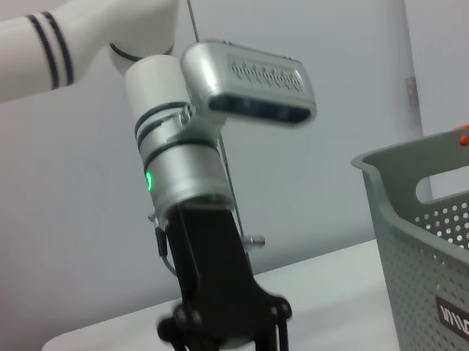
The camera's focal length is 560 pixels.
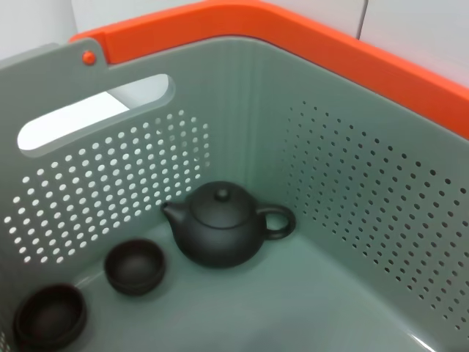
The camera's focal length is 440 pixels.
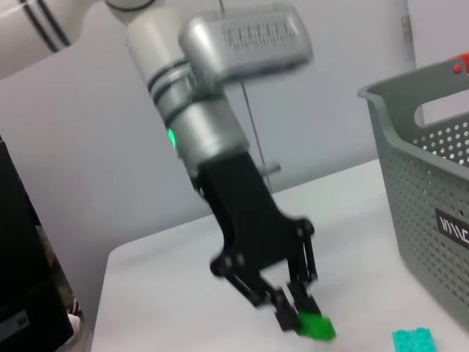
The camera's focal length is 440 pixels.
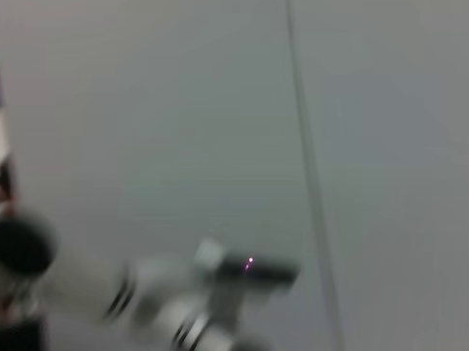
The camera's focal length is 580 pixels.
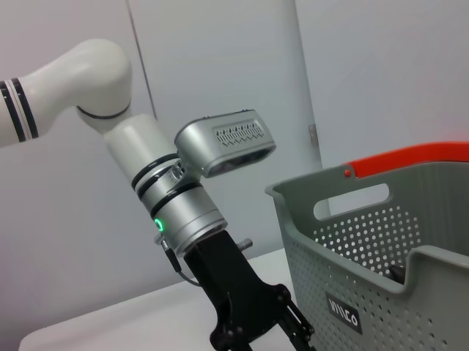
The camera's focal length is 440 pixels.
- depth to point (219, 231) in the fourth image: 0.781 metres
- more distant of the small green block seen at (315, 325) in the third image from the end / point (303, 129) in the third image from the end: point (303, 129) in the third image from the end
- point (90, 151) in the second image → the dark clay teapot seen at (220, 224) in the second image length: 0.119 metres
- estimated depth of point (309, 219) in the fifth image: 0.566 metres
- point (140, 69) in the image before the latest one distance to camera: 0.780 metres
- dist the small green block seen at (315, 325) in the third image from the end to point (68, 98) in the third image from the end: 0.554 metres
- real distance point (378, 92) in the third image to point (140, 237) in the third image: 0.503 metres
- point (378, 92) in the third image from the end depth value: 0.470 metres
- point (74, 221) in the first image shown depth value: 0.789 metres
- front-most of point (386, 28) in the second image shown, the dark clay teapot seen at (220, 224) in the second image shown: point (386, 28) in the second image shown
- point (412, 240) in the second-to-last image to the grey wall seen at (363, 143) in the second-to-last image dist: 0.147 metres
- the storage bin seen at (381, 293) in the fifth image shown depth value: 0.323 metres
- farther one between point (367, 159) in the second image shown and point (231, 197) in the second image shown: point (231, 197) in the second image shown
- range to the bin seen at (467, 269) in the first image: 0.338 metres
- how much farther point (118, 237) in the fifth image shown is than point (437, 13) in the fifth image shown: 0.126 metres
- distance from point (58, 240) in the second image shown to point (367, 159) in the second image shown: 0.238 metres
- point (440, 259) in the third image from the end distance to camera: 0.380 metres
